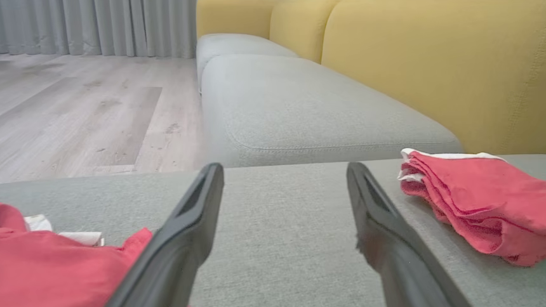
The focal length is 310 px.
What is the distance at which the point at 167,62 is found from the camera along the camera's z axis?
119.50 inches

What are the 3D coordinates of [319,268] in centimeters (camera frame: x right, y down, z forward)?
(3.7, 9.1, 24.4)

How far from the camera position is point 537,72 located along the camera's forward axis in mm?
599

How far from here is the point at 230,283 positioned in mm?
229

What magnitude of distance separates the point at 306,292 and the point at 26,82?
8.663 ft

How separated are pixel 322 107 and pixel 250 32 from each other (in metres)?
2.152

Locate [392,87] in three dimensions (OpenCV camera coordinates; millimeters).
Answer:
(402, -221, 1022)

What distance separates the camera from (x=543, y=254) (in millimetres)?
244

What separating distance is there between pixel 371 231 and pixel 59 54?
12.804ft

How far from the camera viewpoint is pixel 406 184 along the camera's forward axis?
342mm

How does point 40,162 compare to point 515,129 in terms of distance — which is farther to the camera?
point 40,162

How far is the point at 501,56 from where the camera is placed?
64.6cm

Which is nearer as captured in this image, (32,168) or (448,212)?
(448,212)

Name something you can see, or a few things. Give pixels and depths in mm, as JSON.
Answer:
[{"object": "crumpled red jersey", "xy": [5, 276], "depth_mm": 170}, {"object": "garment", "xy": [506, 206], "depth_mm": 240}, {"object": "yellow backrest", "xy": [474, 60], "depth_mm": 711}]

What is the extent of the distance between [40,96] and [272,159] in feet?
6.364

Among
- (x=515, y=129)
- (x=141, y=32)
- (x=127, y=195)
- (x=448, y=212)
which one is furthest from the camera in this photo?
(x=141, y=32)

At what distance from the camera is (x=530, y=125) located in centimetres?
63.8

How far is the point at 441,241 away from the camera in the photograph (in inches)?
10.88
